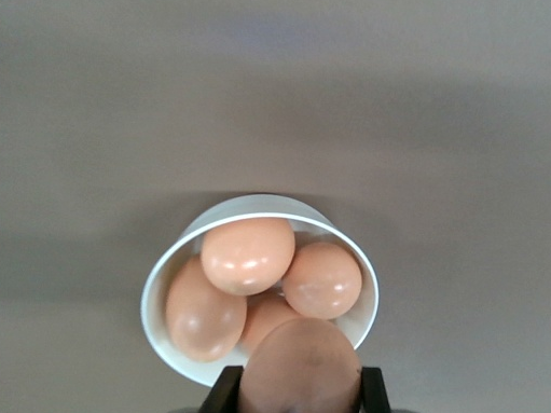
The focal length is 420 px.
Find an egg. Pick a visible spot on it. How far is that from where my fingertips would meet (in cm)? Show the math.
Where the fingertips would meet: at (304, 389), depth ≈ 16.4 cm
Egg: at (205, 317), depth ≈ 20.3 cm
Forward = object depth - fingertip depth = 20.3 - 16.4 = 3.9 cm
Right of the fingertips ≈ -5.1 cm
Down from the fingertips ≈ -2.1 cm
Total distance = sqrt(forward^2 + right^2 + down^2) = sqrt(3.9^2 + (-5.1)^2 + (-2.1)^2) = 6.8 cm
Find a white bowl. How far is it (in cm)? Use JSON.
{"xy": [152, 303], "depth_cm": 20.3}
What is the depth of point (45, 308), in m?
0.238
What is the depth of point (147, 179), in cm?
21.0
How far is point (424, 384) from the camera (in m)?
0.338
